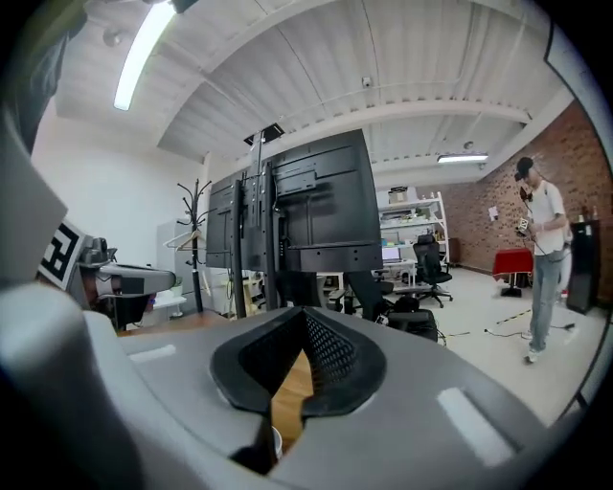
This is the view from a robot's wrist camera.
Operator: camera to the spot at pixel (323,194) distance pls
Answer in centimeters. Number only.
Robot: 59.5
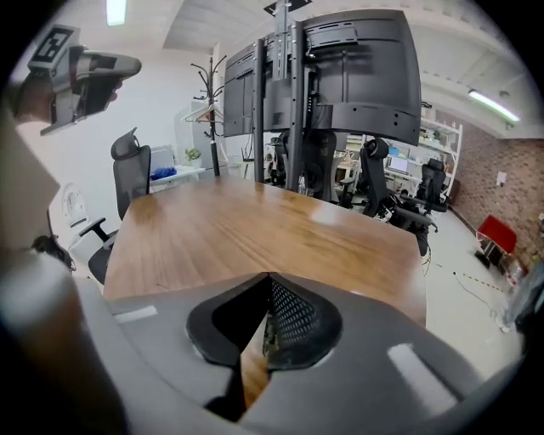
Operator: camera to the spot at pixel (175,280) distance pls
Answer in centimeters. Number only.
Robot: 14.6
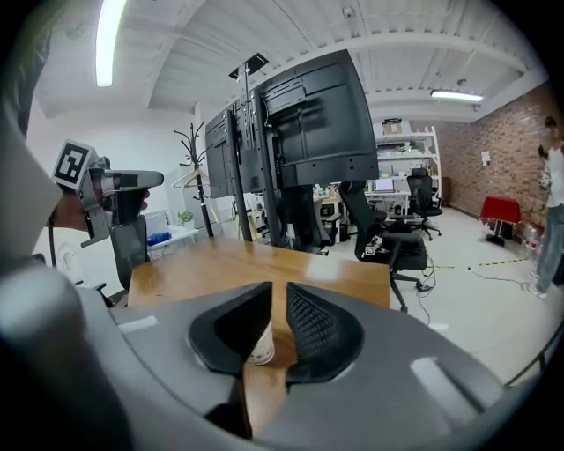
Operator: camera to the big black screen stand at (304,131) distance pls
Answer in centimeters. Number only.
Robot: 50.2
